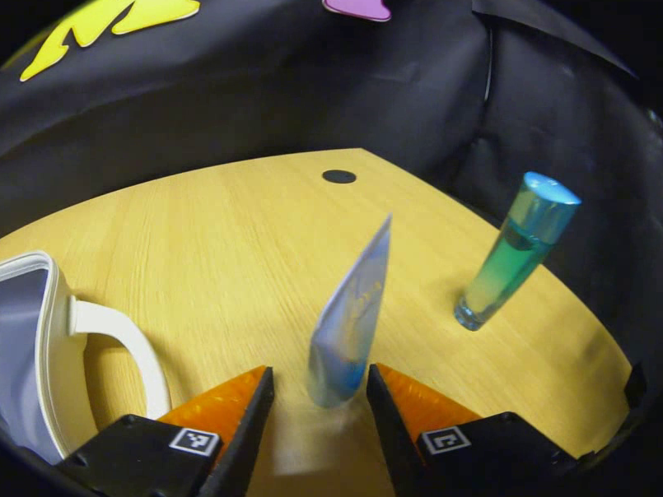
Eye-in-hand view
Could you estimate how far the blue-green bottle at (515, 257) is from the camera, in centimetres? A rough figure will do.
That's 14 cm.
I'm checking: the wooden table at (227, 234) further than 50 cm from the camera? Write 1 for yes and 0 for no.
0
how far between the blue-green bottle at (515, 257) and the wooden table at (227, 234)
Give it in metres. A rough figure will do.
Somewhere around 0.26 m.
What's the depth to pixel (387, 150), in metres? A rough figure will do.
0.52 m, roughly.
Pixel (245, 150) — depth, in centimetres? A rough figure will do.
That's 41 cm.
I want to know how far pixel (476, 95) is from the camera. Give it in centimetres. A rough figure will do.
Its depth is about 46 cm.
